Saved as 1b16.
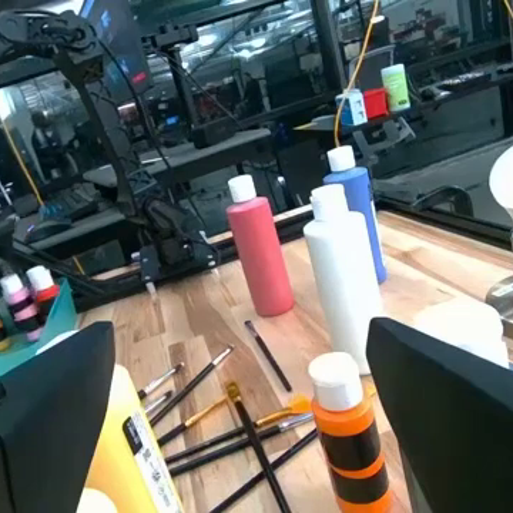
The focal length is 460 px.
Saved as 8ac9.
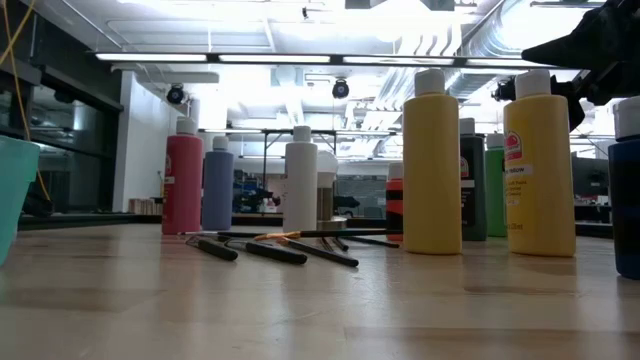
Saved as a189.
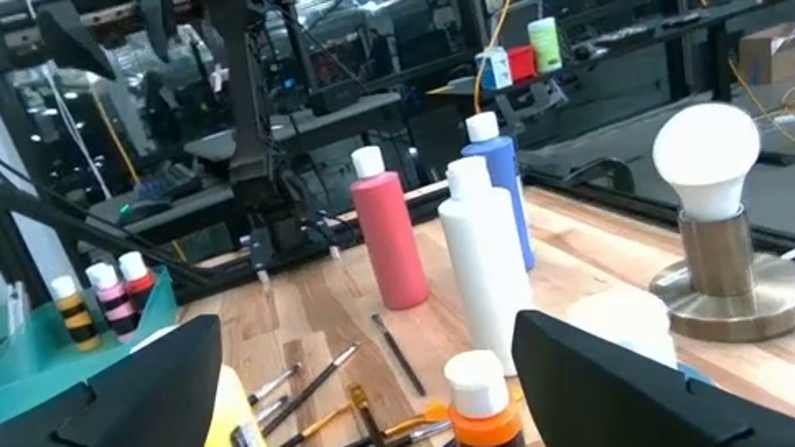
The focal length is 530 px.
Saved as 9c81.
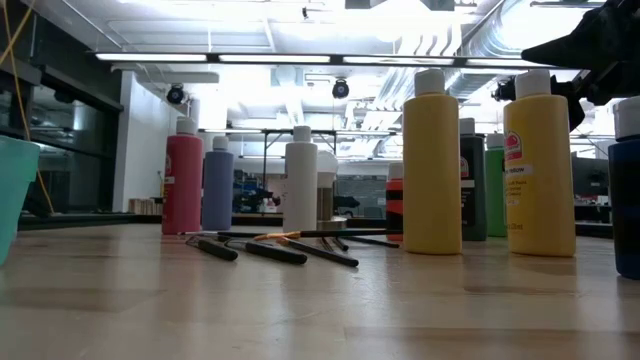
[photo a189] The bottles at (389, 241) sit 422 mm from the gripper's fingertips.
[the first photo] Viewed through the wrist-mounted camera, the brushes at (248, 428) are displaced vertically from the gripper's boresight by 203 mm down.
